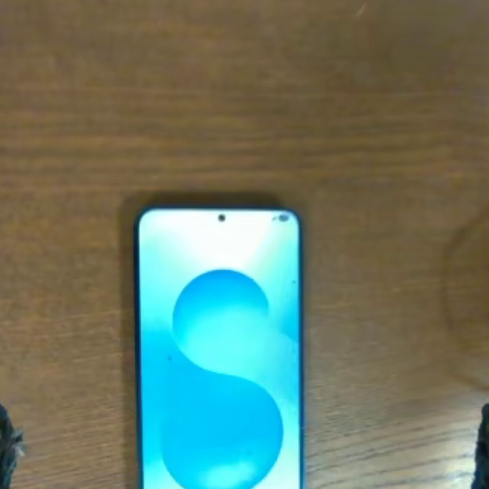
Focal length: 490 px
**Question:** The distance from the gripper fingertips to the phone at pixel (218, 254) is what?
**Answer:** 130 millimetres in a straight line.

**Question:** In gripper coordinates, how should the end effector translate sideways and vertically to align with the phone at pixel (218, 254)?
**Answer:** Shift 16 millimetres left and 21 millimetres down.

